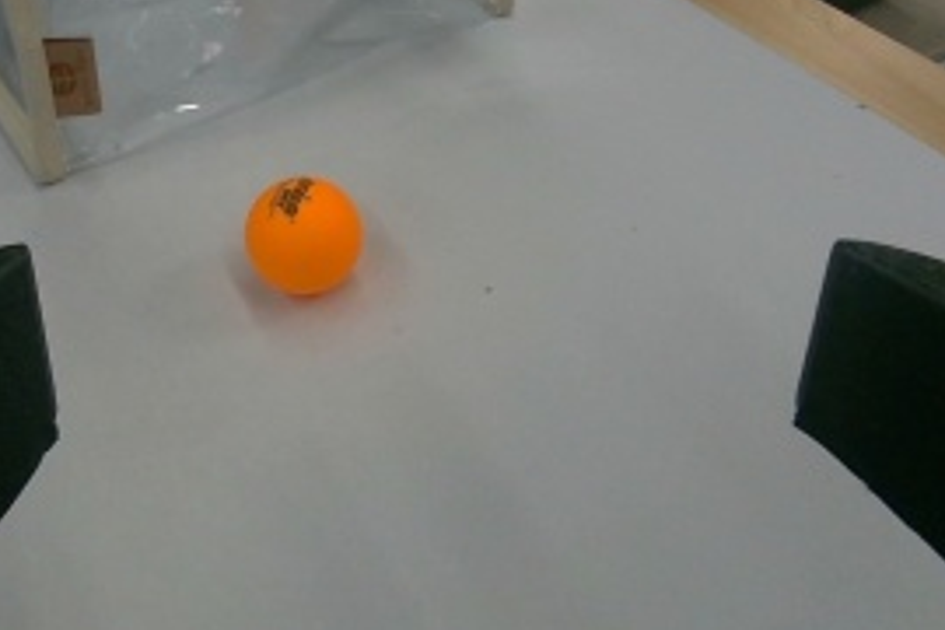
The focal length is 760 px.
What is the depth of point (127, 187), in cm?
30.6
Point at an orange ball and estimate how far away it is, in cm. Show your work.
Pixel: (302, 218)
Edges: (246, 234), (362, 234)
Size in pixels = 362 - 246 = 116 px
Physical size ≈ 3.8 cm
Distance = focal length * physical size / size in pixels = 760 * 3.8 / 116 = 24.9 cm
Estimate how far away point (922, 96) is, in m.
0.38
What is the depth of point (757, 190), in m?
0.31
